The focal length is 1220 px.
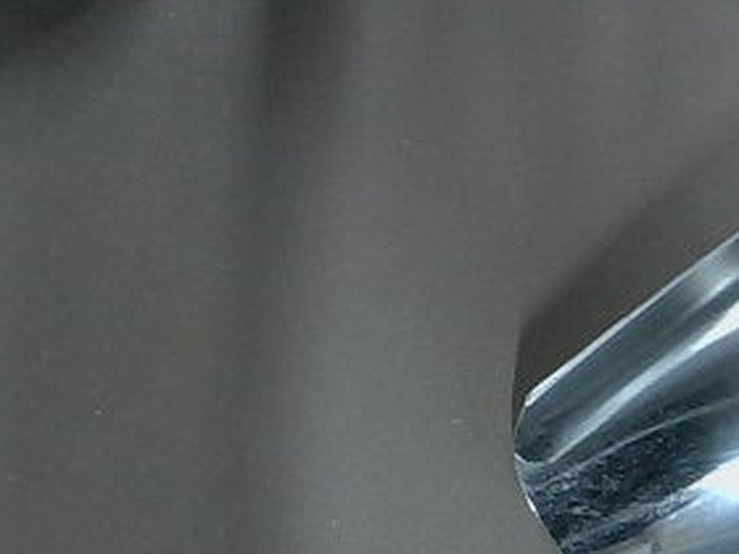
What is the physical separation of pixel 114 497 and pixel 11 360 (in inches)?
1.86

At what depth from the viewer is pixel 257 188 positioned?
13.02 inches

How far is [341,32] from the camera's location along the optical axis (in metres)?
0.329

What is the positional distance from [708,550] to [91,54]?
21.0cm

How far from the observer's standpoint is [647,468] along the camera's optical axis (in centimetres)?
31.6

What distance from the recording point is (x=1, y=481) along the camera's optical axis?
1.100ft

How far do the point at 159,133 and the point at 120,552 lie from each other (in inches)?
4.56

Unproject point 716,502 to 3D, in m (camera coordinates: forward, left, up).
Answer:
(0.314, -0.089, -0.058)

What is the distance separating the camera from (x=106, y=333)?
0.333 m

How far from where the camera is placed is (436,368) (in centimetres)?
33.1

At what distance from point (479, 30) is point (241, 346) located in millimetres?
107

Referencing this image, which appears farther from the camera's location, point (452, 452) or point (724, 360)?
point (452, 452)

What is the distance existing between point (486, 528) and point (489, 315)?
0.058m

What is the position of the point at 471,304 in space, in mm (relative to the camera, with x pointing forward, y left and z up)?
(330, -27, -8)

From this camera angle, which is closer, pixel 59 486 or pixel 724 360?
pixel 724 360

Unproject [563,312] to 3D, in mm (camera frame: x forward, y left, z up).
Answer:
(330, -52, -10)

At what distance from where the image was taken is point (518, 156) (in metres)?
0.328

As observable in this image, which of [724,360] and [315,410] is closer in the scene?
[724,360]

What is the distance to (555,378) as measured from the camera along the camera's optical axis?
1.028 feet

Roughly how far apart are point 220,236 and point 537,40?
0.100 m

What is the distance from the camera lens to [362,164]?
1.082ft
